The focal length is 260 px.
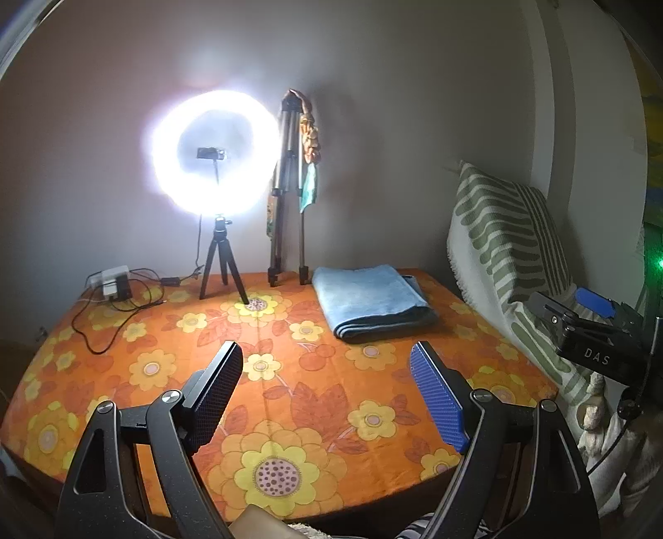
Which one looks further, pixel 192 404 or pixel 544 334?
pixel 544 334

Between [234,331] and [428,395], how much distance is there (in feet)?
1.493

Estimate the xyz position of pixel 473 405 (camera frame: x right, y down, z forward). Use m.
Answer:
(0.047, 0.042, 0.069)

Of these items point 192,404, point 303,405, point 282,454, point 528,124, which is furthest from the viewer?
point 528,124

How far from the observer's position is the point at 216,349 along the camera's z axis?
42.6cm

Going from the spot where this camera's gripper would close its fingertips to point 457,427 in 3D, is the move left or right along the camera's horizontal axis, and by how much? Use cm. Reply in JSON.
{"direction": "right", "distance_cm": 4.0}

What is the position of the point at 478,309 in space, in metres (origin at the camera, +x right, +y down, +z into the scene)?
(0.435, 0.091, 0.677)

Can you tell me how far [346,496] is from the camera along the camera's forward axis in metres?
0.214

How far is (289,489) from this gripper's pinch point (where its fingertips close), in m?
0.224

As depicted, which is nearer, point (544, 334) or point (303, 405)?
point (303, 405)

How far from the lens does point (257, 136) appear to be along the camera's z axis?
0.482 m

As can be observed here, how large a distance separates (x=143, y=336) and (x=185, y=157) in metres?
0.378

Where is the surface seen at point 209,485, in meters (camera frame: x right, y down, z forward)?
(-0.139, 0.235, 0.198)

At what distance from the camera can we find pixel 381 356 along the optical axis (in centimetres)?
45.0

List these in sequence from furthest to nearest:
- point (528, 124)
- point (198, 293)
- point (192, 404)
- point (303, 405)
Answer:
point (528, 124), point (198, 293), point (303, 405), point (192, 404)

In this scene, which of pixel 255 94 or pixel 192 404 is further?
pixel 255 94

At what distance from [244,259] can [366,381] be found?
1.552ft

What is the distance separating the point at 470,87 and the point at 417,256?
0.661 meters

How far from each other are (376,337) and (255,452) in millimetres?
325

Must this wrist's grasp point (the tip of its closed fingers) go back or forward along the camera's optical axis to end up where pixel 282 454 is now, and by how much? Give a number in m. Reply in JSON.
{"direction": "forward", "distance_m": 0.128}

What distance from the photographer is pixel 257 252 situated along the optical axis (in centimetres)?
69.0

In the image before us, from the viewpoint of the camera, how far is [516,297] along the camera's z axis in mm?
585

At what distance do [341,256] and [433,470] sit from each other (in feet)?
2.062

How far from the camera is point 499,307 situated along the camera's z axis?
62.6 cm

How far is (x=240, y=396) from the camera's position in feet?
1.098

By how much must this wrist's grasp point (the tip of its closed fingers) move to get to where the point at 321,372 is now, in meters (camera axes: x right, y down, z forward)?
(-0.017, 0.118, 0.271)

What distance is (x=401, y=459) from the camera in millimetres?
262
